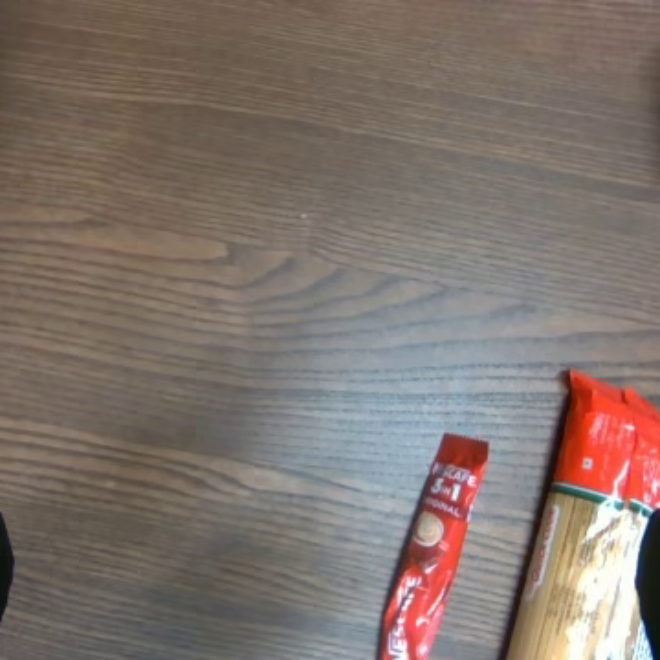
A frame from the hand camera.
| the slim red sachet @ column 413, row 615 horizontal offset from tool tip | right: 50 millimetres |
| Aim at the slim red sachet @ column 413, row 615 image vertical direction | down |
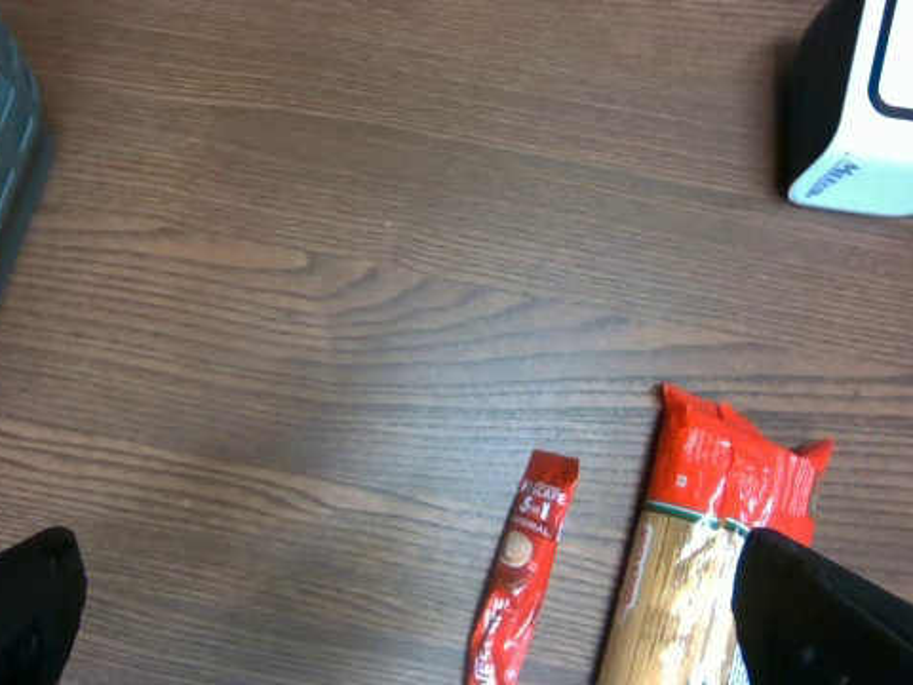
| the white barcode scanner horizontal offset from tool tip | right: 260 millimetres |
| Aim at the white barcode scanner image vertical direction | up |
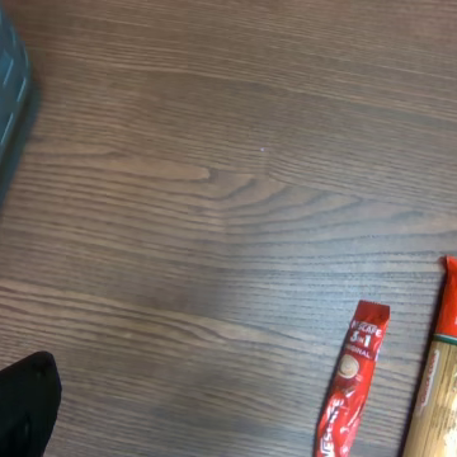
| the slim red sachet @ column 338, row 425 horizontal offset from tool tip | right: 50 millimetres |
| Aim at the slim red sachet @ column 338, row 425 image vertical direction | down |
